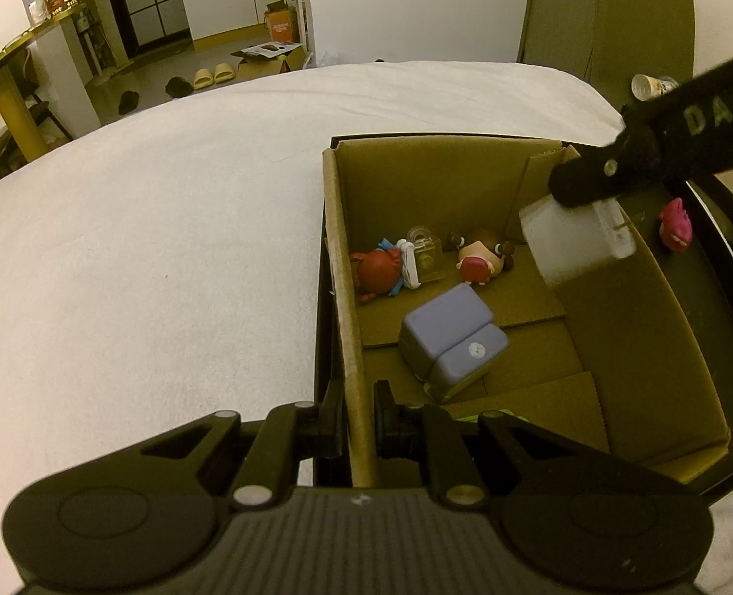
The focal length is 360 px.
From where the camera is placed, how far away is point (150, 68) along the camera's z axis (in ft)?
5.960

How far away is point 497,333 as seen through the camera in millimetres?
179

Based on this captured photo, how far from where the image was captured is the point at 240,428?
0.281 ft

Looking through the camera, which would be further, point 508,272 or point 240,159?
point 240,159

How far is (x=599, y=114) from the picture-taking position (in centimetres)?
41.5

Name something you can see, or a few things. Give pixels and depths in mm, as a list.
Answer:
- purple case (454, 342): 175 mm
- open cardboard box (349, 318): 121 mm

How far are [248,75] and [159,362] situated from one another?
140.6 centimetres

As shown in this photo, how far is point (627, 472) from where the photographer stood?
0.182ft

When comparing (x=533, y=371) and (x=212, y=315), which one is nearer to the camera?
(x=533, y=371)

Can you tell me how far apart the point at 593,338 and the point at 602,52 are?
0.717 m

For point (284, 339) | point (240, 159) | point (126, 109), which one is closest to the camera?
point (284, 339)

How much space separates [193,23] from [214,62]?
0.591m

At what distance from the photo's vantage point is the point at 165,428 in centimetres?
19.8

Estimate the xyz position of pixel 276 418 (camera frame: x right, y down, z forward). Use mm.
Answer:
(-23, 31, 87)

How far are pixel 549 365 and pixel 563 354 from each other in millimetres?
15

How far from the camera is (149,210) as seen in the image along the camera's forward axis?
317mm

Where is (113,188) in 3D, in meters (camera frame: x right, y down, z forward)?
(-0.303, -0.133, 0.347)

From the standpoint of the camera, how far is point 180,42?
2.094 m
